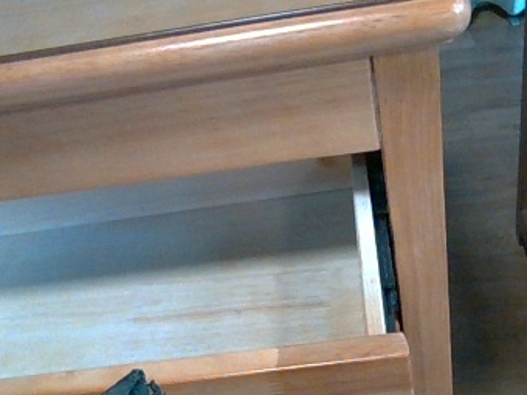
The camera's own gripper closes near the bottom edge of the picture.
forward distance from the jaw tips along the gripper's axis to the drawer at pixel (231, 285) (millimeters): 312
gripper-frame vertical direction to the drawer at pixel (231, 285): down
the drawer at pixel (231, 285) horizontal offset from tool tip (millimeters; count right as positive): -91
